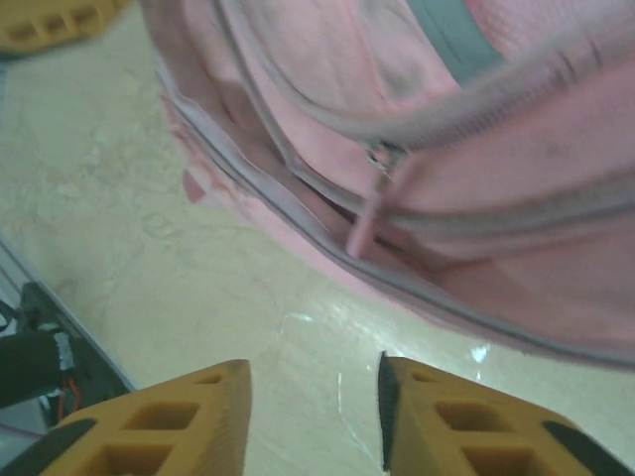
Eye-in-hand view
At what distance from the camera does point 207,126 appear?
Close to 0.161 m.
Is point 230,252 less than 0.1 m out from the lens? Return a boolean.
False
